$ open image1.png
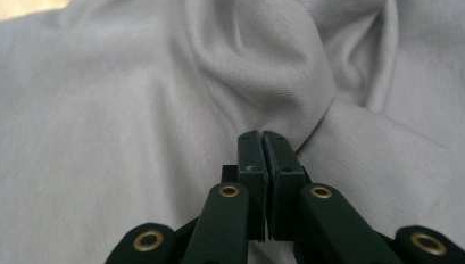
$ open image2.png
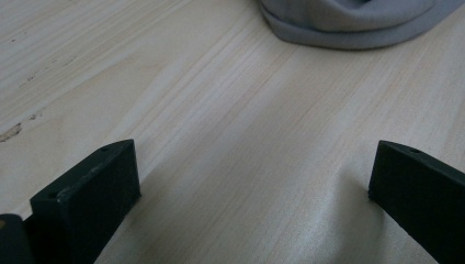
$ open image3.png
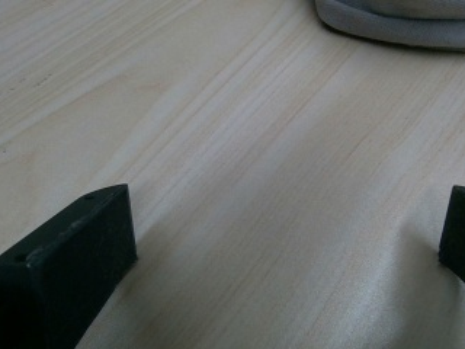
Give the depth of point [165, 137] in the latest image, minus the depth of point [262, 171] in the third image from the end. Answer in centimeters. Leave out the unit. 3.7
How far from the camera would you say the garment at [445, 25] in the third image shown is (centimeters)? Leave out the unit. 11.9
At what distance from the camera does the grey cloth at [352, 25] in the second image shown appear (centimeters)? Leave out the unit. 11.9
